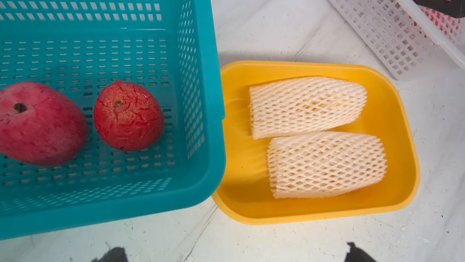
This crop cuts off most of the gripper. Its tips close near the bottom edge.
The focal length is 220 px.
What move in the plane at right angles to the fingers makes the tool tip face the teal basket at <72, 16> head-on?
Left by 8.3 in, up by 3.5 in.
What move in the plane at right angles to the fingers makes the tool tip face the white basket at <413, 47> head-on?
Right by 9.5 in, up by 2.1 in.
What move in the plane at right angles to the fingers makes the tool tip face the bare pinkish-red apple at <34, 123> head-on?
Left by 7.0 in, up by 0.4 in.
How far to the left or right of where the gripper is pointing is the yellow tub at <243, 198>?
Right by 0.2 in.
Moving forward 19 in along where it's aimed, does the hand stay short of the teal basket at <72, 16>? (yes/no)
No.
Forward gap along the approach axis between gripper tips and the white basket at <413, 47>?
10.3 in.
how far is the yellow tub at <243, 198> in front of gripper along the direction its pointing
5.8 in.
